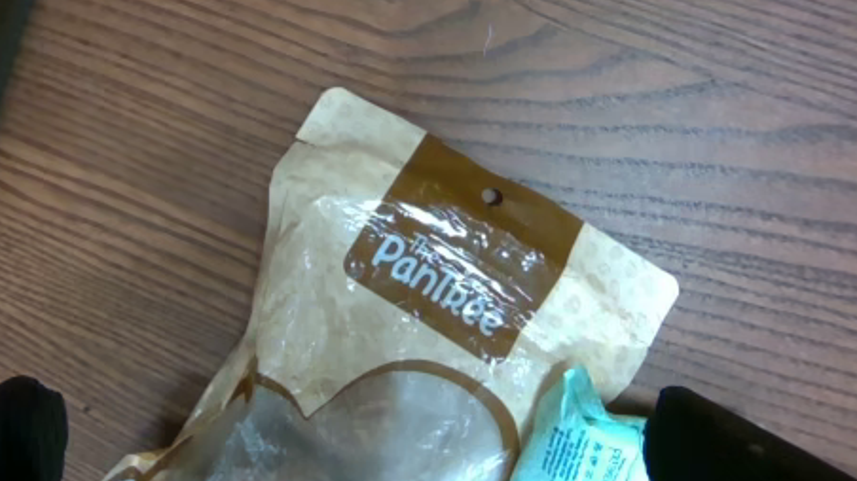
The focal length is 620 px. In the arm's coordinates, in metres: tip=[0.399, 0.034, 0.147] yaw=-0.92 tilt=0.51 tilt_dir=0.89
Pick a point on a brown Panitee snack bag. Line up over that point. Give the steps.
Brown Panitee snack bag: pixel (446, 290)
Going straight down, the gripper lands at: (392, 304)
Gap right in the image ≈ 0.019 m
Gap up in the image ≈ 0.005 m
Image right, in the arm's axes = (cos(yaw), sin(yaw)) = (cos(-0.92), sin(-0.92)) = (0.606, -0.796)
Image up, in the arm's axes = (-sin(yaw), cos(yaw)) = (0.796, 0.606)
Move = gap right × image right + gap up × image up = 0.019 × (0.606, -0.796) + 0.005 × (0.796, 0.606) = (0.015, -0.012) m
New position = tip + move = (0.399, 0.034) + (0.015, -0.012) = (0.414, 0.022) m
Distance to move = √(0.015² + (-0.012)²) = 0.019 m
Lined up to begin with (within 0.02 m)? 0.019 < 0.02, so yes
